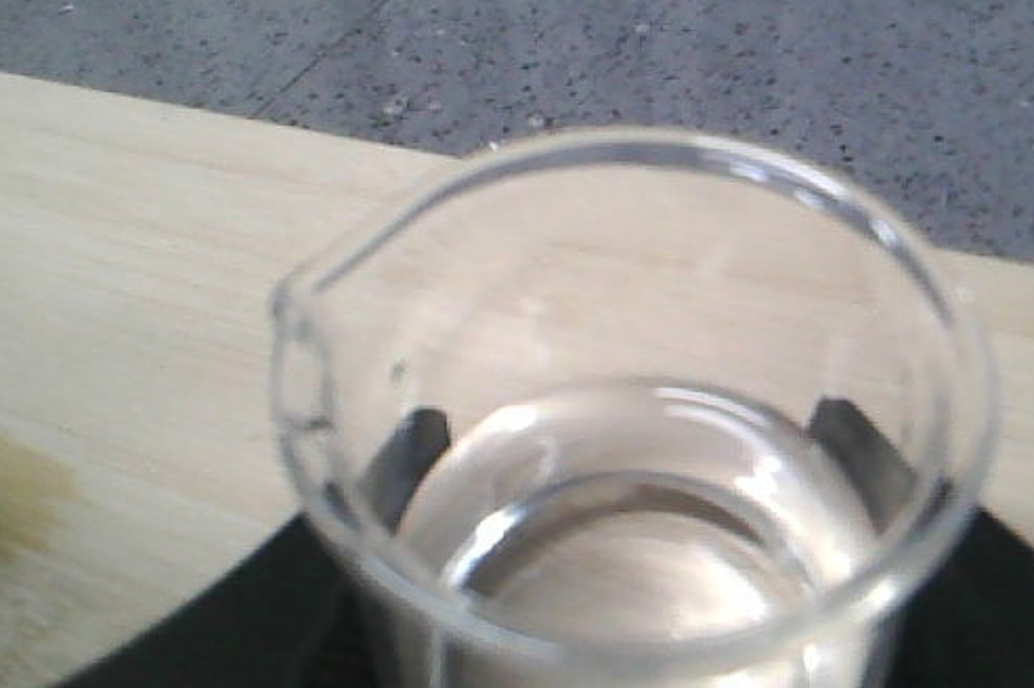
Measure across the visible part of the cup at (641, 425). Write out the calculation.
True size ≈ 9.7 cm
Edge pixels: (277, 425), (995, 425)
Apparent size = 995 − 277 = 718 px
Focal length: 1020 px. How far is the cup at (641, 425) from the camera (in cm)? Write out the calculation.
Depth = focal length × true size ÷ apparent size = 1020 × 9.7 ÷ 718 = 13.8 cm
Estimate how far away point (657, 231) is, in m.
0.17
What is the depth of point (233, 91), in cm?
26.3
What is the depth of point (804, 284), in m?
0.16
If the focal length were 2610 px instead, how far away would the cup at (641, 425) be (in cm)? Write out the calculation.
Depth = focal length × true size ÷ apparent size = 2610 × 9.7 ÷ 718 = 35.3 cm
